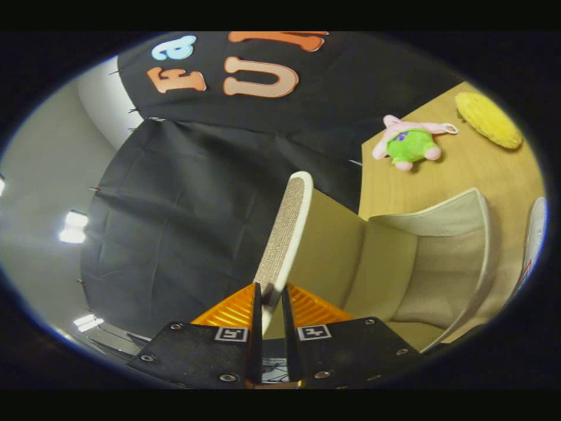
**Question:** How far is the spot at pixel [134, 192] from where the picture was taken?
**Answer:** 68.7 cm

**Question:** hey which is further back, the spot at pixel [191, 154] or the spot at pixel [353, 195]
**Answer:** the spot at pixel [353, 195]

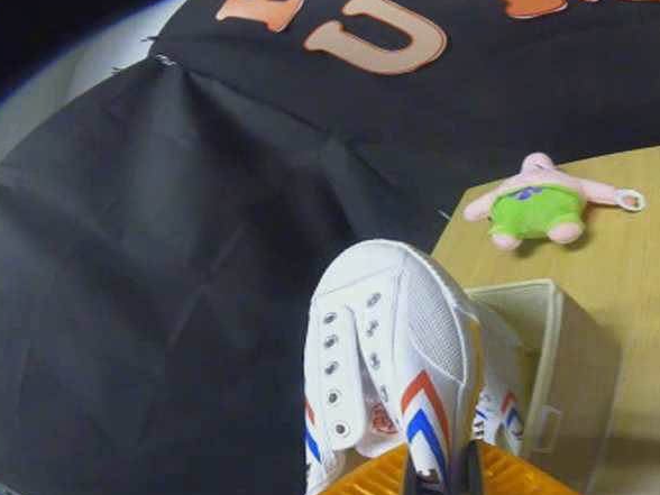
**Question:** How far is the spot at pixel [274, 88] from where the picture was taken?
**Answer:** 85.9 cm

**Question:** hey which is further back, the spot at pixel [432, 397] or the open beige storage box at [564, 370]
**Answer:** the open beige storage box at [564, 370]

